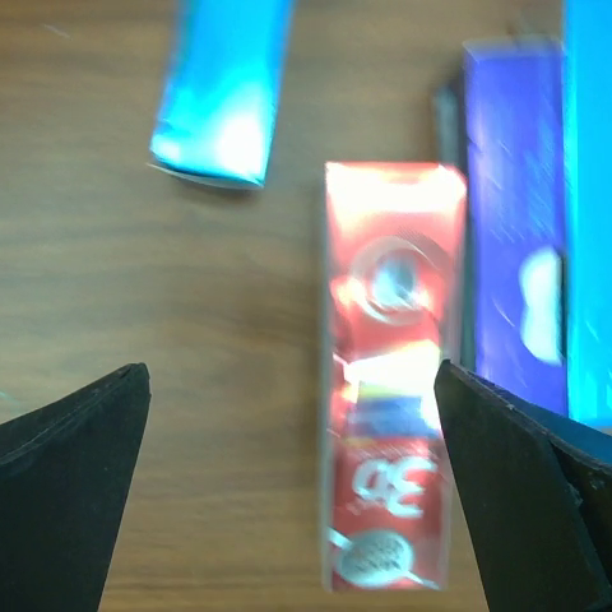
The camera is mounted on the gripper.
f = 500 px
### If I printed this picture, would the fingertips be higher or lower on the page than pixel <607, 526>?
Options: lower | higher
higher

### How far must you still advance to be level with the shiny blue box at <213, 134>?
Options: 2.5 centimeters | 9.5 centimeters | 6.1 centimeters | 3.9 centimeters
9.5 centimeters

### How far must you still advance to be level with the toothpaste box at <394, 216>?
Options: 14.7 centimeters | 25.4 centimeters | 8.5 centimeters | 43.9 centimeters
8.5 centimeters

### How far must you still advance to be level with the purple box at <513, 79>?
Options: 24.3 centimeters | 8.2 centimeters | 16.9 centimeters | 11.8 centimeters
11.8 centimeters

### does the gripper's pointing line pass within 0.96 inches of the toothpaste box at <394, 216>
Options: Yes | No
No

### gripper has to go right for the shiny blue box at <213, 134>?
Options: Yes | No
No

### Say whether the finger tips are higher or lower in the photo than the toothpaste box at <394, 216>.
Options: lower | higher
lower

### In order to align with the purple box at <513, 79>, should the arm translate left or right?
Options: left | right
right

